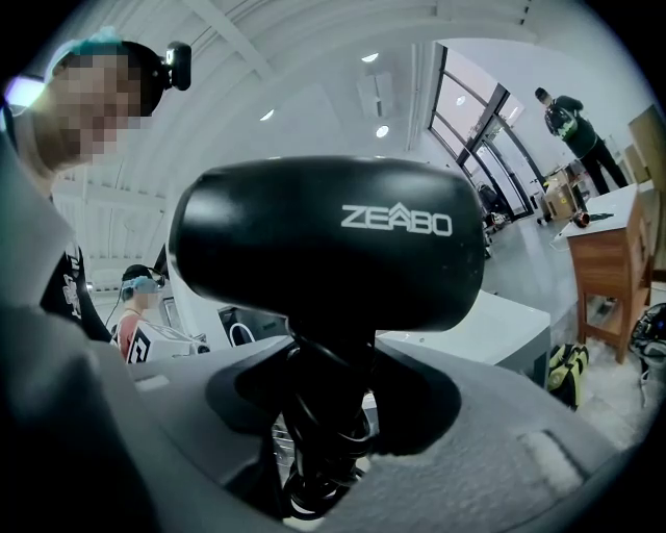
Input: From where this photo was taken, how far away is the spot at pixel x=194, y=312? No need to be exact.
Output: approx. 1.02 m
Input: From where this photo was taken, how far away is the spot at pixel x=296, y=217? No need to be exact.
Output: approx. 0.06 m
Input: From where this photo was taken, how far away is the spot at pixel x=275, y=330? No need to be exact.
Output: approx. 1.26 m
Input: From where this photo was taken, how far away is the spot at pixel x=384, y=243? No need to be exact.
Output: approx. 0.06 m
